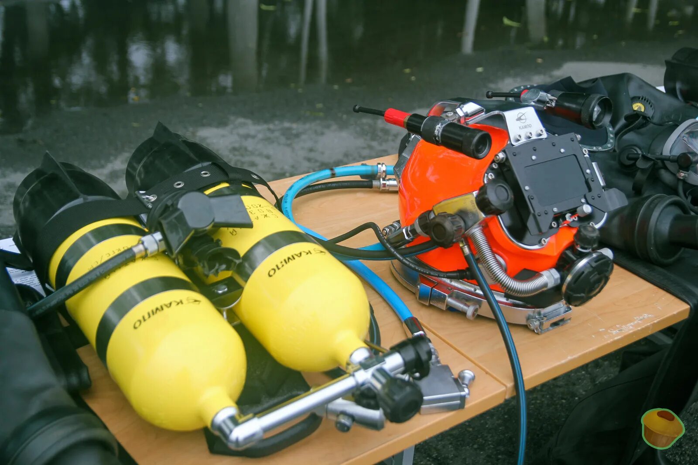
Question: Range to the silver pressure fitting located at (x=302, y=403) in cm? Tell me briefly.
Answer: Roughly 94.3 centimeters from the viewpoint.

Question: Can you tell me which is farther away, the flexible metal hose located at (x=502, y=274) or the blue hose coil on table located at (x=350, y=263)? Answer in a sentence.
Answer: The blue hose coil on table is the farther one.

Question: How far does the camera sit from the surface at (x=16, y=353) in cm? Answer in a sentence.
Answer: I'd estimate 97.1 centimeters.

Question: I want to know how far the surface at (x=537, y=284) is from the camera. Report lengths in cm. Tell me briefly.
Answer: Somewhere near 119.4 centimeters.

Question: How far from the blue hose coil on table located at (x=350, y=263) is the silver pressure fitting located at (x=302, y=403) in cm? Tell me briefly.
Answer: Roughly 46.7 centimeters.

Question: How far does the surface at (x=442, y=386) lie from the point of view of this shot in cm? Tell me briefly.
Answer: 114.2 centimeters.

Question: Quick check: how far is the surface at (x=658, y=167) from the flexible metal hose located at (x=502, y=274) in cm? Tell me briefly.
Answer: Around 52.0 centimeters.

Question: Tell me how far it is between the surface at (x=16, y=353) and the surface at (x=442, y=386). Report lengths in cm. Tell me briefly.
Answer: roughly 53.1 centimeters

